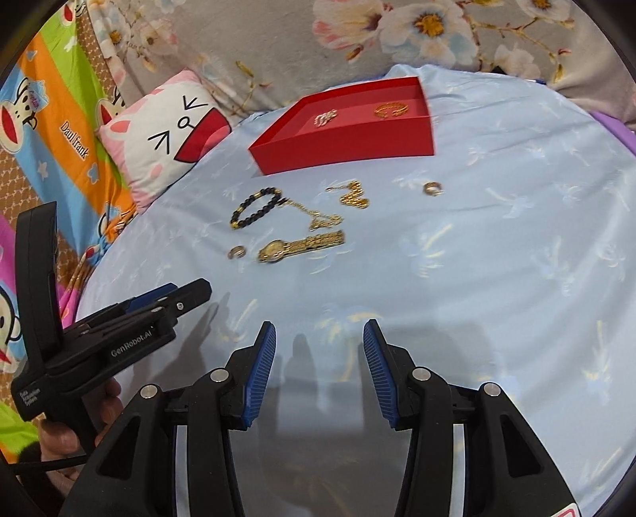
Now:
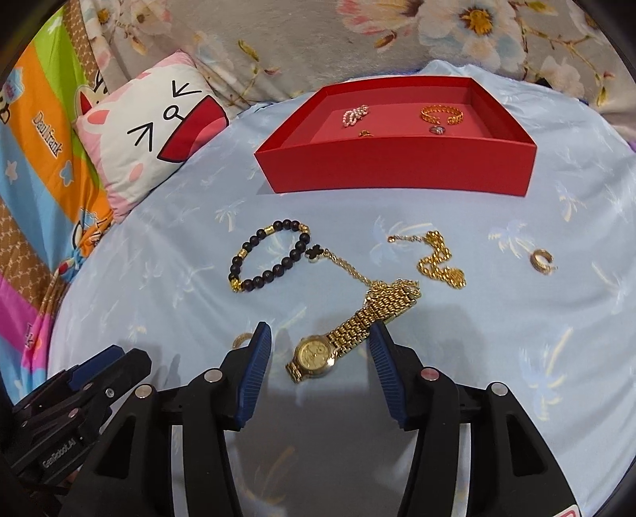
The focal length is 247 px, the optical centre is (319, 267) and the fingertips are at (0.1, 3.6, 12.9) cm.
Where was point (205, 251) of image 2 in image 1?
[215, 213]
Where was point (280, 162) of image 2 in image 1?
[268, 152]
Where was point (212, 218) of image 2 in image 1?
[220, 195]
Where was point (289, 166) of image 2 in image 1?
[275, 155]
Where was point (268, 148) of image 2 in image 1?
[259, 143]
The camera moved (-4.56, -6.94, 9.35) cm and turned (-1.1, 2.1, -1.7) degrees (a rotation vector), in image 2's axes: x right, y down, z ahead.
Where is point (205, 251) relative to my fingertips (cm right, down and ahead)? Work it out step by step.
Same point in image 1: (215, 213)
Lens distortion: too large to triangulate
Estimated depth ≈ 21.5 cm
Right of the camera ≈ -10.8 cm
Down from the camera ≈ -1.5 cm
Offset = (right, down, depth) − fingertips = (-10.8, -1.5, 21.5) − (0.1, 3.6, 12.9) = (-10.9, -5.1, 8.6) cm
Would the fingertips close on that exact spot? no
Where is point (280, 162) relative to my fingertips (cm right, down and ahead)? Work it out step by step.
Same point in image 1: (268, 152)
Lens distortion: too large to triangulate
Estimated depth ≈ 20.5 cm
Right of the camera ≈ -3.5 cm
Down from the camera ≈ -9.4 cm
Offset = (right, down, depth) − fingertips = (-3.5, -9.4, 20.5) − (0.1, 3.6, 12.9) = (-3.6, -13.0, 7.6) cm
Would the fingertips close on that exact spot? no
